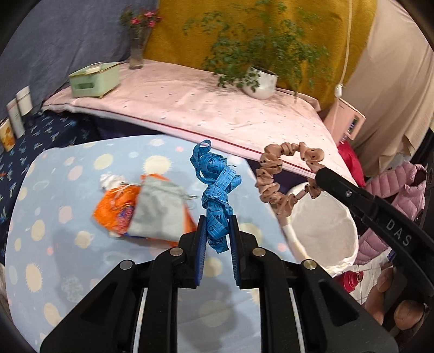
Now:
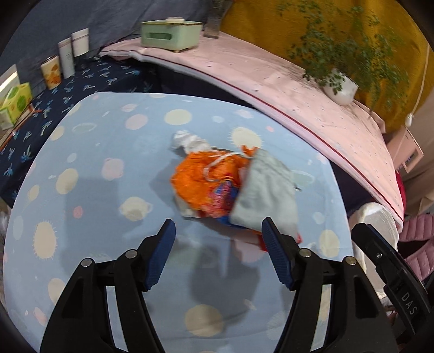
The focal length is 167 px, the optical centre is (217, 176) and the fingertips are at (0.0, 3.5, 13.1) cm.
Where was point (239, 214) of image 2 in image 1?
[133, 228]
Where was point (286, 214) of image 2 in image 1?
[169, 222]
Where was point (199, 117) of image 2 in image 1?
[119, 157]
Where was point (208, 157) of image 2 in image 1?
[114, 192]
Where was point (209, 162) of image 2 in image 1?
[114, 196]
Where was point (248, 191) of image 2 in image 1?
[138, 211]
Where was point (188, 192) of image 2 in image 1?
[104, 220]
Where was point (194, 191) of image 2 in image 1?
[109, 218]
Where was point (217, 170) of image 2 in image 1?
[118, 201]
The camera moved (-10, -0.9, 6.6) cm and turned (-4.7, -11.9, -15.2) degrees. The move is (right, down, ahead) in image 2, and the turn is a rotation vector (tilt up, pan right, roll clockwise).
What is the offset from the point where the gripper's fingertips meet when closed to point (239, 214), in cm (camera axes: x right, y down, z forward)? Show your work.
In image 1: (133, 228)
Lens distortion: too large to triangulate
Depth by eye ≈ 15.4 cm
Right of the camera = (x − centre x) × depth ÷ focal length = (239 − 217) × 15.4 ÷ 167 = 2.0 cm
Down from the camera = (y − centre y) × depth ÷ focal length = (214 − 176) × 15.4 ÷ 167 = 3.5 cm
From the fingertips = (right, down, depth) − fingertips = (2.0, 3.5, 15.4) − (0.0, 3.5, 13.1) = (2.0, 0.0, 2.3) cm
If I closed now, would that point be between the fingertips? no
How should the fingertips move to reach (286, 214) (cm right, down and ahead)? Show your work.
In image 1: (169, 222)
Lens distortion: too large to triangulate
Depth by eye ≈ 16.3 cm
Right of the camera ≈ 7.3 cm
Down from the camera ≈ 4.1 cm
From the fingertips = (right, down, depth) − fingertips = (7.3, 4.1, 16.3) − (0.0, 3.5, 13.1) = (7.3, 0.6, 3.2) cm
If I closed now, would that point be between the fingertips? no
